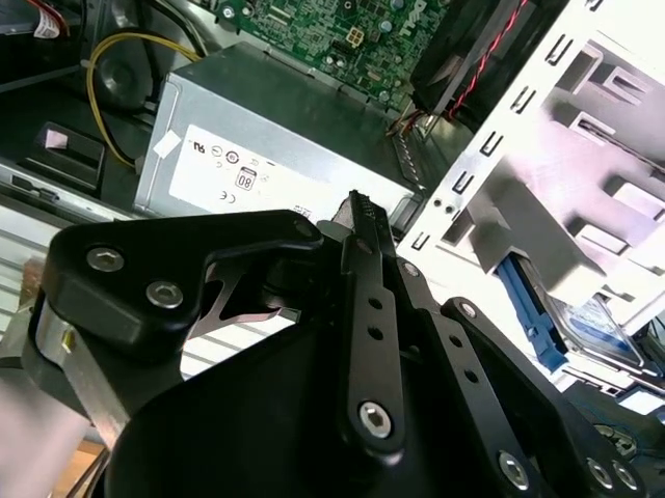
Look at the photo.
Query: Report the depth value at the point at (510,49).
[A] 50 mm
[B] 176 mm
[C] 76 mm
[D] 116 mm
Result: B
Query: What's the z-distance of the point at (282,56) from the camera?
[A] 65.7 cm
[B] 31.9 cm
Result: B
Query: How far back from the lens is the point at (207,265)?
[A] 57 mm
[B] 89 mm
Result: B
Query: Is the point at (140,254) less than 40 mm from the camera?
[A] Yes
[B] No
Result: B
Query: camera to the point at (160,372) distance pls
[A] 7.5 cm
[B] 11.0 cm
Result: A
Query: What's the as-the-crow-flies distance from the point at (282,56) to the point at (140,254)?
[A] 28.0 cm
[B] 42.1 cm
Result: A
